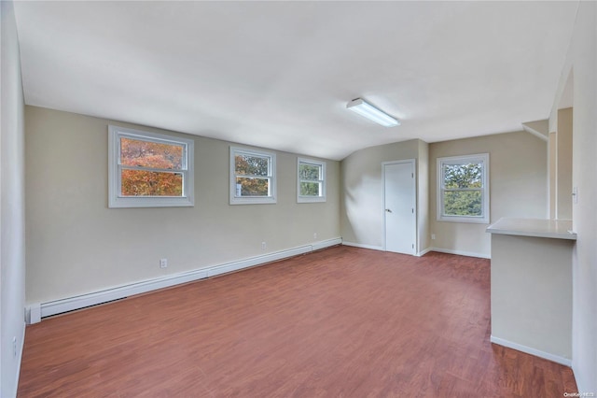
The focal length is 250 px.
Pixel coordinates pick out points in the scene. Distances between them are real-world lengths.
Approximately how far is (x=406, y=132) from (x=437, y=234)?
2482 mm

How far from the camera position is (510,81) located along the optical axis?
2.78 m

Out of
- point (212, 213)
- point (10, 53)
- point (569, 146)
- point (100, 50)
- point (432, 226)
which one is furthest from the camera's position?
point (432, 226)

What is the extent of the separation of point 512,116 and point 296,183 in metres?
3.88

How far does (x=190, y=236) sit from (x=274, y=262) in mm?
1767

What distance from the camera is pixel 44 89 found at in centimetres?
246

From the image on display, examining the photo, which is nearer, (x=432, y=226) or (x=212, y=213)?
(x=212, y=213)

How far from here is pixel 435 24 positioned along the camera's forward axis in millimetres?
1878

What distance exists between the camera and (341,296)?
3242 mm

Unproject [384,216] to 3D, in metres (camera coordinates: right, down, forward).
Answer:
(1.98, 0.40, 5.79)

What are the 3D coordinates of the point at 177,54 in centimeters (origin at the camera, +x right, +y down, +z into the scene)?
(-103, -123, 216)

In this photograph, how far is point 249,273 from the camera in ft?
14.1

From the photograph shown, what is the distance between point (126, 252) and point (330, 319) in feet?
8.85

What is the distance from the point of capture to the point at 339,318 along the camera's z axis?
2.68 m

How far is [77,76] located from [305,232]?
454cm

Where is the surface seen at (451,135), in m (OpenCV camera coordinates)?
(2.98, -1.25, 4.94)

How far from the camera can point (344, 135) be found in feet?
16.1

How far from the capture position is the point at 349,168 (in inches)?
257

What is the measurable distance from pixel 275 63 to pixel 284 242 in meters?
3.69

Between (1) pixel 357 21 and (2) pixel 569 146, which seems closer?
(1) pixel 357 21

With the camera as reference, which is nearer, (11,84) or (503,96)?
(11,84)

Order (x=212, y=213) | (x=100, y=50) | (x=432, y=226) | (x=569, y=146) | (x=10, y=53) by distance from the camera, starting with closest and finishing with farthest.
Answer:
(x=10, y=53) < (x=100, y=50) < (x=569, y=146) < (x=212, y=213) < (x=432, y=226)

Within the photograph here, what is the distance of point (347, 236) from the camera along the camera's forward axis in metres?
6.61
